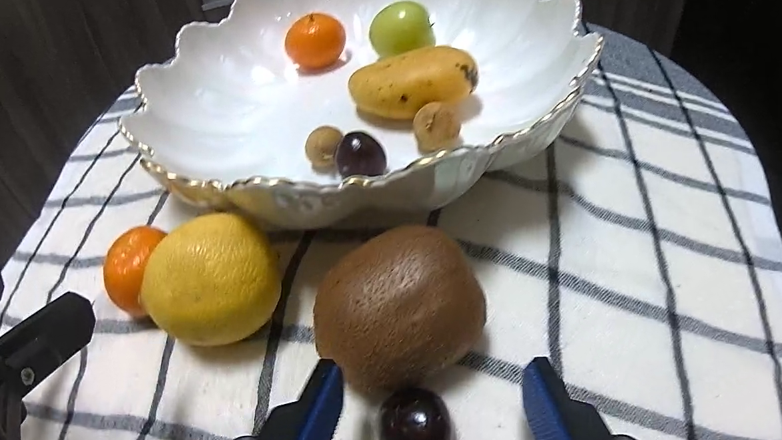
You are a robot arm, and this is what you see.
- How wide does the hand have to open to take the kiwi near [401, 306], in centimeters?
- 5.9 centimeters.
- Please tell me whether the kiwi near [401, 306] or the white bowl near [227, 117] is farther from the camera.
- The white bowl.
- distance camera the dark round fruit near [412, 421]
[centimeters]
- 12.7 centimeters.
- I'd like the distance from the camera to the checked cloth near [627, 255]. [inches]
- 7.4 inches.
